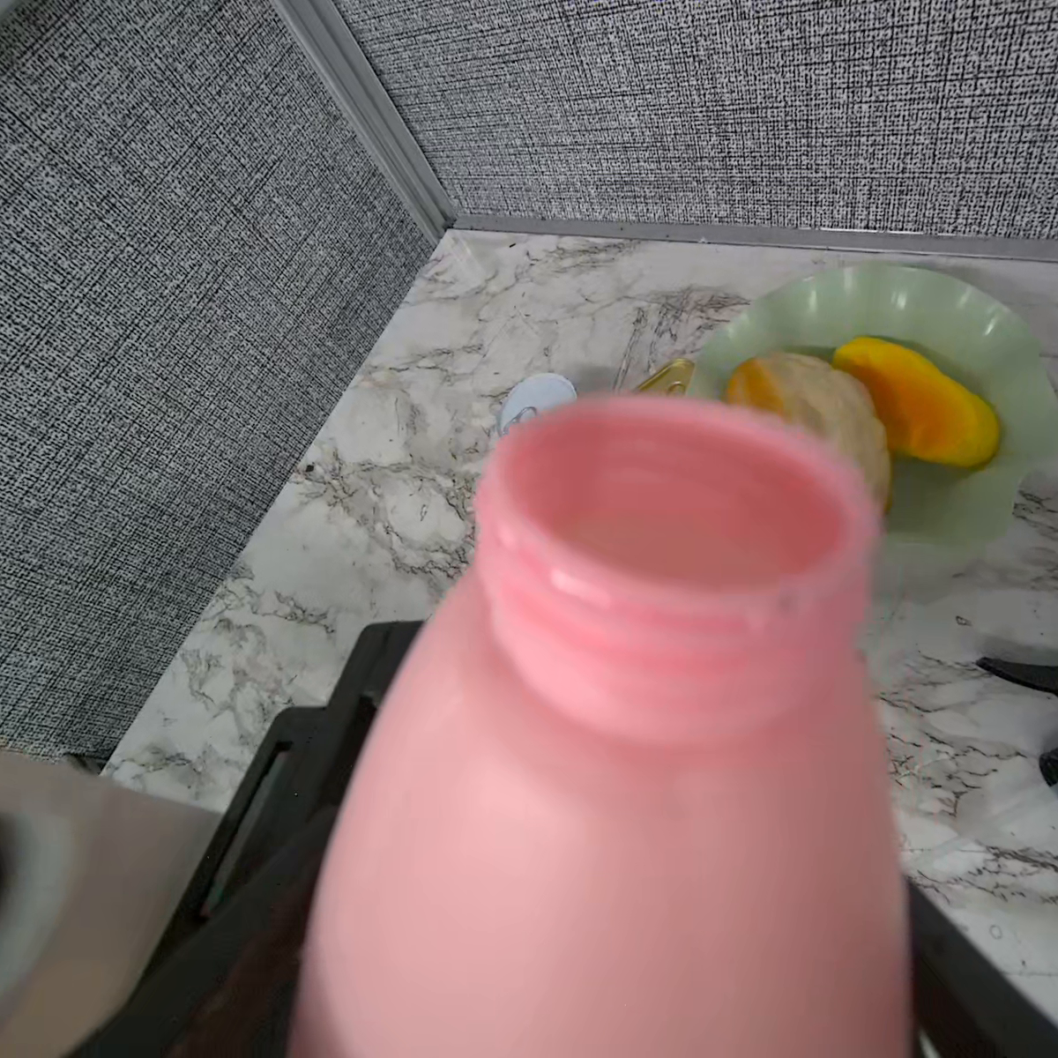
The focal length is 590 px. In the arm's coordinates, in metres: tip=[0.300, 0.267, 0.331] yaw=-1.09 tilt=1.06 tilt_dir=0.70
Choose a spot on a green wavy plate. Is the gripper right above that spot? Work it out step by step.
Green wavy plate: at (917, 306)
Spot straight below the gripper: (783, 896)
Error right in the image ≈ 0.150 m
Error up in the image ≈ 0.331 m
Image right, in the arm's axes = (cos(yaw), sin(yaw)) = (cos(-1.09), sin(-1.09)) = (0.462, -0.887)
Image up, in the arm's axes = (-sin(yaw), cos(yaw)) = (0.887, 0.462)
Move = error right × image right + error up × image up = 0.150 × (0.462, -0.887) + 0.331 × (0.887, 0.462) = (0.363, 0.020) m
Goal = tip + move = (0.300, 0.267) + (0.363, 0.020) = (0.663, 0.287) m
Length of the move = √(0.363² + 0.020²) = 0.364 m
Lined up (within 0.02 m)? 0.364 ≥ 0.02, so no
